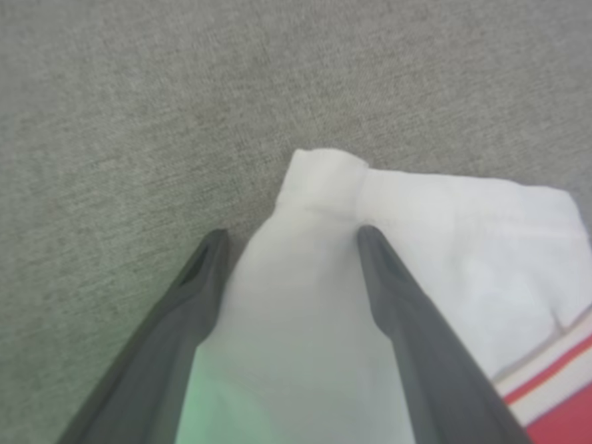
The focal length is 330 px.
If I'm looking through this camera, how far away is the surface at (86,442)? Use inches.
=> About 2 in.
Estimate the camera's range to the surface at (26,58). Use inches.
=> I'd estimate 5 in.
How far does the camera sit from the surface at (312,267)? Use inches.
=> Approximately 4 in.
